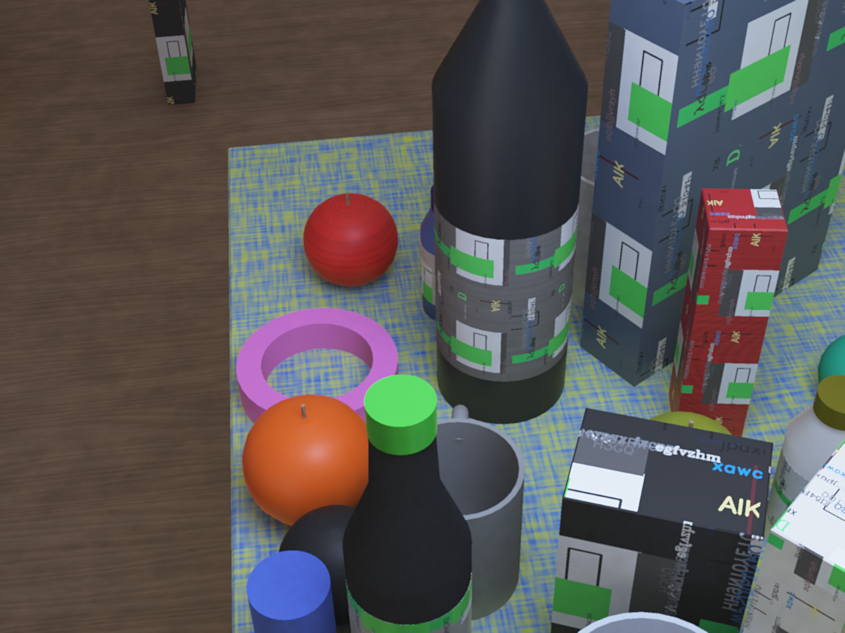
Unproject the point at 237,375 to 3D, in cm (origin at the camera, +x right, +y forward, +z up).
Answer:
(-12.4, 80.7, -3.9)

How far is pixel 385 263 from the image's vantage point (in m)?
0.886

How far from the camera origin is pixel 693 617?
1.879ft

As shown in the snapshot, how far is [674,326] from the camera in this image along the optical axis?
32.12 inches

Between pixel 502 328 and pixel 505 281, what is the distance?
38 mm

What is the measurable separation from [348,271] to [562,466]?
21.9 centimetres

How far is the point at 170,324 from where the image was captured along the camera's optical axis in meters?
1.824

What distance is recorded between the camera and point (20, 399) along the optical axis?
171.2 centimetres

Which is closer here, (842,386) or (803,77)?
(842,386)

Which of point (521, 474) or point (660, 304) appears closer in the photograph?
point (521, 474)

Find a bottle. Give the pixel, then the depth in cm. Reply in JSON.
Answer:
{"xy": [406, 523], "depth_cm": 52.2}

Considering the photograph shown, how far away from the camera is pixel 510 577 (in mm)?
685

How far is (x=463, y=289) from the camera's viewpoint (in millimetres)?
735

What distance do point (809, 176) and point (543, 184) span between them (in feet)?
0.811

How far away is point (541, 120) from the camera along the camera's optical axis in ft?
2.128

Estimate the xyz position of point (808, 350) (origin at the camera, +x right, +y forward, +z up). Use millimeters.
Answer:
(272, 848, -24)

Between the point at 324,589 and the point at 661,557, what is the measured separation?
16.7 cm

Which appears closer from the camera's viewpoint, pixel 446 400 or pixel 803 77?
pixel 803 77
